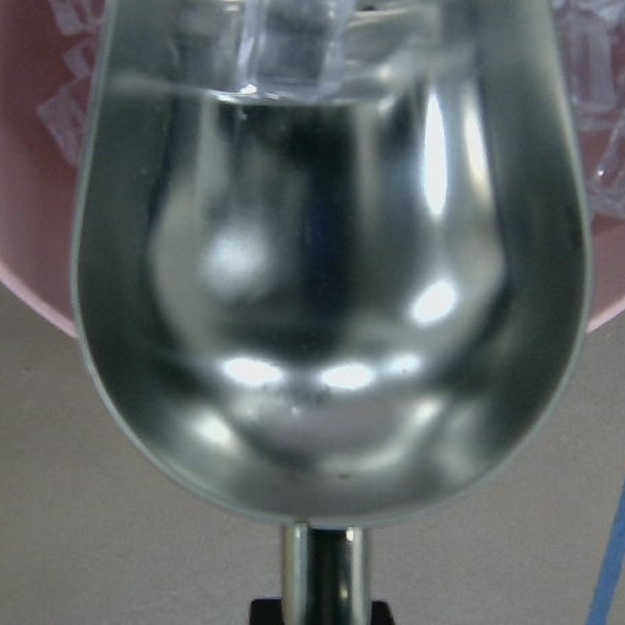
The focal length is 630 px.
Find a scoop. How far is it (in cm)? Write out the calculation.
Position in the image: (329, 264)
Opposite edges: (75, 298), (587, 298)
Span in the image = 587 - 75 = 512 px
Physical span ~ 11.4 cm
Distance = focal length * physical span / span in the image = 630 * 11.4 / 512 = 14.0 cm
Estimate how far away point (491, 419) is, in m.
0.14
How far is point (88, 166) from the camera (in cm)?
13.9
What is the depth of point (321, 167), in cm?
15.4
